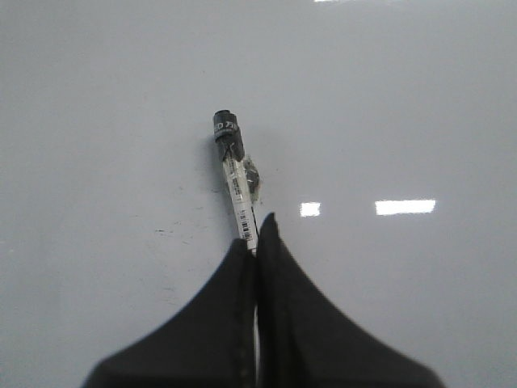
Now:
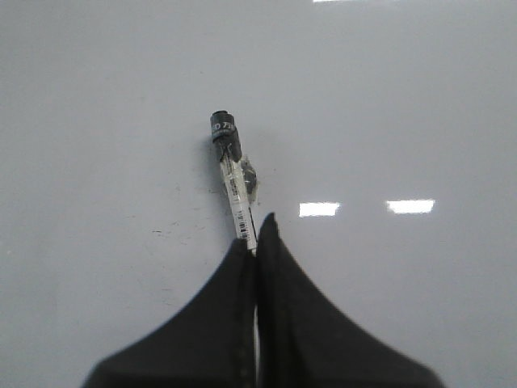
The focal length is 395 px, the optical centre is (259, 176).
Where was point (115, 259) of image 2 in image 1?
[118, 258]
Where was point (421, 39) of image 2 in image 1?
[423, 39]
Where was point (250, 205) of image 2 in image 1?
[253, 205]
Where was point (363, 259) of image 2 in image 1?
[365, 258]
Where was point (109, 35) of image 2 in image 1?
[112, 35]
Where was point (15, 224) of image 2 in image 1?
[18, 223]
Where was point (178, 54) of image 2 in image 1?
[181, 54]
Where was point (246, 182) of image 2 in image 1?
[249, 181]
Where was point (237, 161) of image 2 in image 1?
[239, 160]
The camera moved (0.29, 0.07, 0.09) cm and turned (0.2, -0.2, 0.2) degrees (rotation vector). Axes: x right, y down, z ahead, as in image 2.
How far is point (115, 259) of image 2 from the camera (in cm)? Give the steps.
Same point in image 1: (118, 258)
Lens distortion: small
Corrected for the turn = (118, 258) rotated by (-0.2, 0.2, -0.2) degrees = (120, 260)
Disparity in x = 120 - 115 = 5 px, too small to triangulate
Depth by eye ~ 32.2 cm
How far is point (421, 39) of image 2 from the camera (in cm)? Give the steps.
Same point in image 1: (423, 39)
Lens distortion: small
Corrected for the turn = (423, 39) rotated by (-0.2, 0.2, -0.2) degrees = (424, 40)
Disparity in x = 424 - 421 = 3 px, too small to triangulate
Depth by eye ~ 34.8 cm
